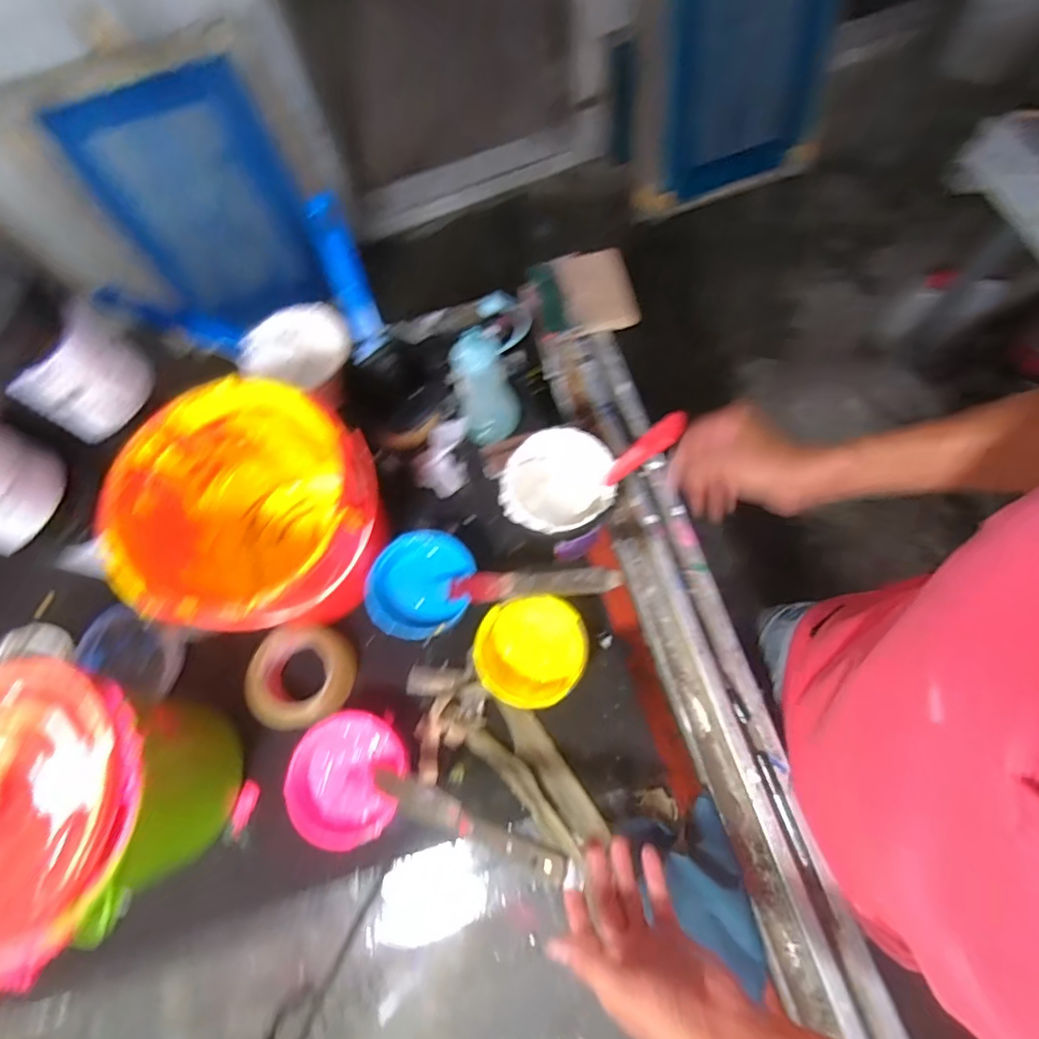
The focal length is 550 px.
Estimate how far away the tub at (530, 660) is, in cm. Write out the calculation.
Edges: (471, 653), (589, 653)
Physical size ≈ 13.3 cm
Apparent size = 589 - 471 = 118 px
Distance = focal length * physical size / apparent size = 550 * 13.3 / 118 = 62.0 cm
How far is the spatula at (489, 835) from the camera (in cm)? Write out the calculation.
Edges: (375, 784), (579, 874)
Physical size ≈ 20.3 cm
Apparent size = sqrt((579 - 375)^2 + (874 - 784)^2) = 223 px
Distance = focal length * physical size / apparent size = 550 * 20.3 / 223 = 50.1 cm
